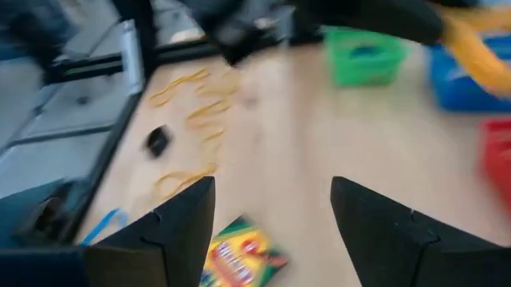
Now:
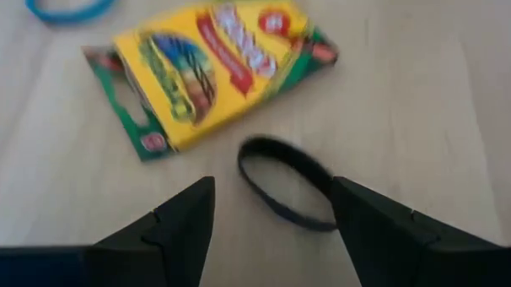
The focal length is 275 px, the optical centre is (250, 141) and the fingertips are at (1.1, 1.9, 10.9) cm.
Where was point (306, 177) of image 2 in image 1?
out of view
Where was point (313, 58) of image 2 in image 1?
[272, 266]
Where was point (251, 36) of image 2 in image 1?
[238, 259]
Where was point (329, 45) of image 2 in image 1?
[282, 254]
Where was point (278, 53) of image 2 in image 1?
[254, 266]
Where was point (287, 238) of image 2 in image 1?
out of view
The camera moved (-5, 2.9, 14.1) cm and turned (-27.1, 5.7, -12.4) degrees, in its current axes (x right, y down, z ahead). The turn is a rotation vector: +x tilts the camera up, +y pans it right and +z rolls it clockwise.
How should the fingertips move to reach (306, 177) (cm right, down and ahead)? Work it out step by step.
Match in image 1: out of view, so can't triangulate
Estimated depth ≈ 13.0 cm
Right of the camera = (x − centre x) × depth ÷ focal length = (306 − 250) × 13.0 ÷ 275 = 2.6 cm
Down from the camera = (y − centre y) × depth ÷ focal length = (177 − 141) × 13.0 ÷ 275 = 1.7 cm
Offset = (right, down, depth) − fingertips = (2.6, 1.7, 13.0) − (1.1, 1.9, 10.9) = (1.5, -0.2, 2.1) cm
Between the fingers? no
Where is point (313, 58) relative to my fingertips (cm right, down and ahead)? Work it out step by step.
Match in image 1: (272, 266)
Lens distortion: small
Without the rotation = (272, 266) rotated by (27.1, -5.7, 12.4) degrees = (232, 128)
Shift in x = 232 − 313 = -81 px
Pixels from centre = 232 − 250 = -18 px
Depth = (focal length × move right − pixels from centre × move ahead) ÷ shift = (275 × (-5) − (-18) × 14.1) ÷ (-81) = (-1375 − (-253.8)) ÷ (-81) = -1121.2 ÷ (-81) = 13.8 cm
Right of the camera = (x − centre x) × depth ÷ focal length = (313 − 250) × 13.8 ÷ 275 = 3.2 cm
Down from the camera = (y − centre y) × depth ÷ focal length = (58 − 141) × 13.8 ÷ 275 = -4.2 cm
Offset = (right, down, depth) − fingertips = (3.2, -4.2, 13.8) − (1.1, 1.9, 10.9) = (2.1, -6.1, 2.9) cm
Between the fingers? no
